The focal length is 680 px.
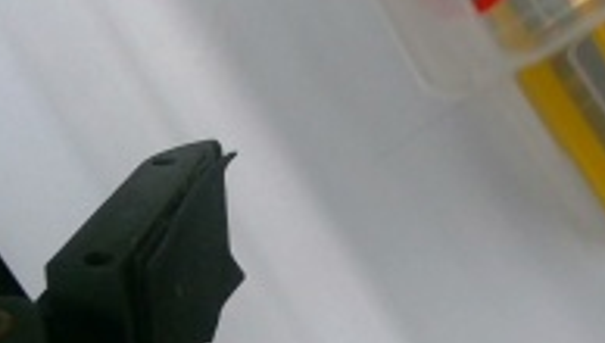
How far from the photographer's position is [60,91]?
411mm

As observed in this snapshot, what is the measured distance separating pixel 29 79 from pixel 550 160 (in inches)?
12.30

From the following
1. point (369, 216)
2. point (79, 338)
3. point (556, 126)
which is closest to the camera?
point (79, 338)

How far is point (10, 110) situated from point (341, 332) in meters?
0.232

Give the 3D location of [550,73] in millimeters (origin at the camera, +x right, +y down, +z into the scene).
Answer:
(143, -56, 376)

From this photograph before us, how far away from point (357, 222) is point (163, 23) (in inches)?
6.44

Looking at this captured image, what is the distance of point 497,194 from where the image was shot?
1.328ft

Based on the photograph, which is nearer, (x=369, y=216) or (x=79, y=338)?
(x=79, y=338)

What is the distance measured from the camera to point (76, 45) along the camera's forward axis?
0.410 m

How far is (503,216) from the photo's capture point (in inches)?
15.95

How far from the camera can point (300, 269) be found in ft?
1.345

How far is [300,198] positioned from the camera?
409 millimetres

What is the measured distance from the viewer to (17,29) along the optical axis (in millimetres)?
411

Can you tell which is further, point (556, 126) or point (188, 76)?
point (188, 76)

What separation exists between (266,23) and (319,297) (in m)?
0.167

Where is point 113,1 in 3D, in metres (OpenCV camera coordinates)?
(-0.108, -0.099, 0.409)

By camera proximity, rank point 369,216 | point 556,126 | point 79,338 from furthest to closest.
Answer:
point 369,216 → point 556,126 → point 79,338

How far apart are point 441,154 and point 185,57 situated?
16.2 cm

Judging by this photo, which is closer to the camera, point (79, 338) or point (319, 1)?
point (79, 338)

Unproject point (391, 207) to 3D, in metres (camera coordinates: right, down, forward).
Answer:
(0.055, 0.022, 0.407)

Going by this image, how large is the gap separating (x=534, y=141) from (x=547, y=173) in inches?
0.82

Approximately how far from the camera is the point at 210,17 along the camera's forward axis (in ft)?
1.337

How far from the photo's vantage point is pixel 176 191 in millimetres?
89
